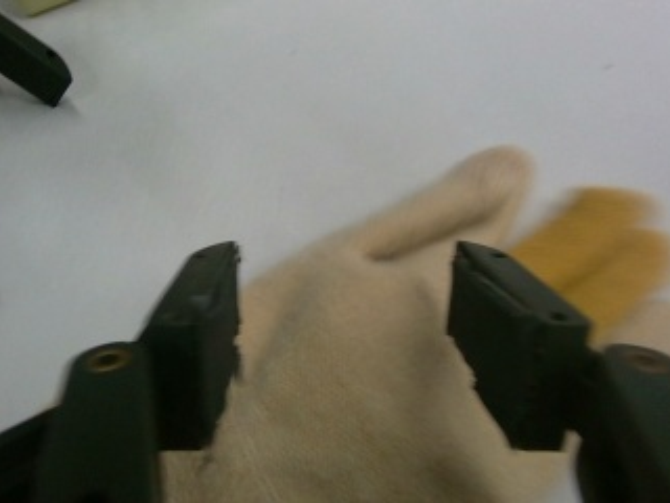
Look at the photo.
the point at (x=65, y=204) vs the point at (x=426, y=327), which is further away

Of the point at (x=65, y=204) and the point at (x=426, y=327), the more distant from the viewpoint is the point at (x=65, y=204).

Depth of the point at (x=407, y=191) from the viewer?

The point at (x=407, y=191) is at a depth of 17.2cm.

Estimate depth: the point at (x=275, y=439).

The distance from the camera to the point at (x=275, y=439) comes out to 10.3cm.

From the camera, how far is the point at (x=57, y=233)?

In camera coordinates, the point at (x=57, y=233) has a depth of 15.3cm.

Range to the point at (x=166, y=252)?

The estimated depth of the point at (x=166, y=252) from the camera is 15.3cm.

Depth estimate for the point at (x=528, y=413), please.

From where the picture was taken, the point at (x=528, y=413) is about 7.2cm away.

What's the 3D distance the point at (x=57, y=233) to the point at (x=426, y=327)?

A string stretched from the point at (x=57, y=233) to the point at (x=426, y=327) would measure 12.8cm.

